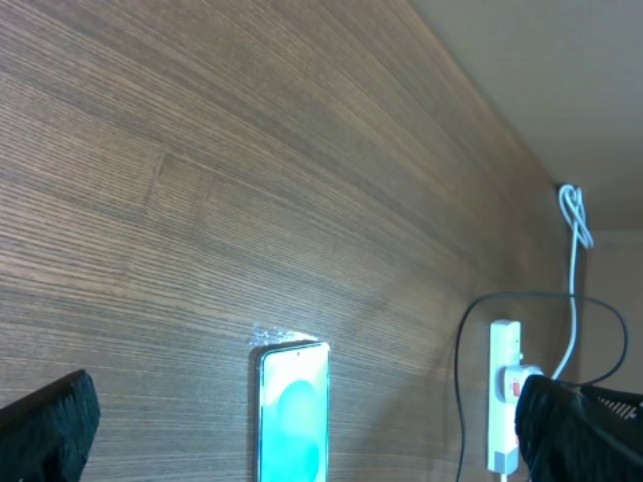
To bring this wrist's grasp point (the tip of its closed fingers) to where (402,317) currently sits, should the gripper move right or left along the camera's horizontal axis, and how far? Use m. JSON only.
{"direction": "right", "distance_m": 0.087}

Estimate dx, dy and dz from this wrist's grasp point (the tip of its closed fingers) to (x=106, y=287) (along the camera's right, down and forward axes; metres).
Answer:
(-0.122, -0.007, 0.154)

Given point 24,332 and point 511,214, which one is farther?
point 511,214

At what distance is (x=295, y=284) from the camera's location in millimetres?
352

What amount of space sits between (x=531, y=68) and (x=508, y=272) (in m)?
0.285

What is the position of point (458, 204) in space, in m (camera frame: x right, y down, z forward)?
(0.173, -0.046, 0.550)

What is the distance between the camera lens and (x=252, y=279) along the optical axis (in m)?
0.322

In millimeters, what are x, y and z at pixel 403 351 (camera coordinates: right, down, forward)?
(87, 116, 457)

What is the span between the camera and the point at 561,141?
26.87 inches

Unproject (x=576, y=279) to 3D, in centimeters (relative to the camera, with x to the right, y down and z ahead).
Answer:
(51.9, 7.8, 88.6)

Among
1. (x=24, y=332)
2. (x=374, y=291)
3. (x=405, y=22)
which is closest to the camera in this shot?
(x=24, y=332)

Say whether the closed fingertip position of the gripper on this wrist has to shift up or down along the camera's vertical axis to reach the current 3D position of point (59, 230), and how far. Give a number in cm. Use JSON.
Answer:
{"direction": "up", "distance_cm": 3.9}

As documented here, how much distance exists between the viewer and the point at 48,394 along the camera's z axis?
78 millimetres

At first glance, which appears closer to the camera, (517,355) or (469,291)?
(469,291)

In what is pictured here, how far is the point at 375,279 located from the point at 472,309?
210 mm

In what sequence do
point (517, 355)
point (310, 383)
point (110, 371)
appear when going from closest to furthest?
point (110, 371), point (310, 383), point (517, 355)

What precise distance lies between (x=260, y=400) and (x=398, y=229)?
227mm

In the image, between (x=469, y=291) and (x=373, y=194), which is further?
(x=469, y=291)

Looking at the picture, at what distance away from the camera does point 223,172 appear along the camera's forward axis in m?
0.307

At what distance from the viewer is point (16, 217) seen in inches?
8.59

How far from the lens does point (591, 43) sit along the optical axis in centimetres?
48.3

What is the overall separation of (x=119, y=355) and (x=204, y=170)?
130 millimetres

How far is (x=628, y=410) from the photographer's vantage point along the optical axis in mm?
520

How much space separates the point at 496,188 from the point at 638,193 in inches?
14.08

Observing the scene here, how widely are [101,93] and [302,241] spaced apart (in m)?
0.179

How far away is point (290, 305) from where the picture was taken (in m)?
0.348

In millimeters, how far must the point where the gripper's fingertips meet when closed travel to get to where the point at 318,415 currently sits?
280
